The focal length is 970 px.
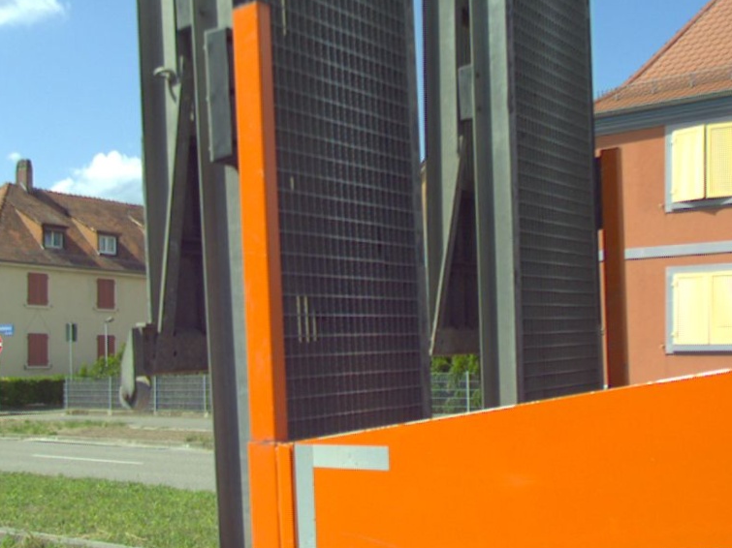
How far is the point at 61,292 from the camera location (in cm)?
4350

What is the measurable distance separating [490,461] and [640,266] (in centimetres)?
1245

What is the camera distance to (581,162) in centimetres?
415

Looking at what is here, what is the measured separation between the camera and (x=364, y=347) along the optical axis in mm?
25297

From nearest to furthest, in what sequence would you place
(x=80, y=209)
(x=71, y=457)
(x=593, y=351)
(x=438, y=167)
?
(x=593, y=351)
(x=71, y=457)
(x=438, y=167)
(x=80, y=209)

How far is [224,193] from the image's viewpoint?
2.44 metres

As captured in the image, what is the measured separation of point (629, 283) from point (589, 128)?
2.16 ft

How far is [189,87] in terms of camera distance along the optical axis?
2.53 m

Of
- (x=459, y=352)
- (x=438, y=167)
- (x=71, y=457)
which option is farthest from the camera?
(x=438, y=167)

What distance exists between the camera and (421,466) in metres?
16.7

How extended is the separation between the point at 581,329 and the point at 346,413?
72.4ft

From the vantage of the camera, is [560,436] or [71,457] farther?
[71,457]

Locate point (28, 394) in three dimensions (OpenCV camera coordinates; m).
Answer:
(-13.83, 4.78, 38.10)

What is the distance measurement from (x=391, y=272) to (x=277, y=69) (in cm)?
3983

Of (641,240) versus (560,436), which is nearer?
(560,436)

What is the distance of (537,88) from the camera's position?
3818 mm

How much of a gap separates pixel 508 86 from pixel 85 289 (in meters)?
43.3

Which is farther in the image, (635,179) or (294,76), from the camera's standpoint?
(635,179)

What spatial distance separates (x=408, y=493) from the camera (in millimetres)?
11902

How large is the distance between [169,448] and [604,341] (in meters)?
17.4

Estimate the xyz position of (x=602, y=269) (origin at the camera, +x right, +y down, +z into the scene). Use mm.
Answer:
(974, -10, 4281)

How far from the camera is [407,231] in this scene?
1650 inches

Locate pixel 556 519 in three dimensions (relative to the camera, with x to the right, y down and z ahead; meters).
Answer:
(1.79, 2.28, 9.43)
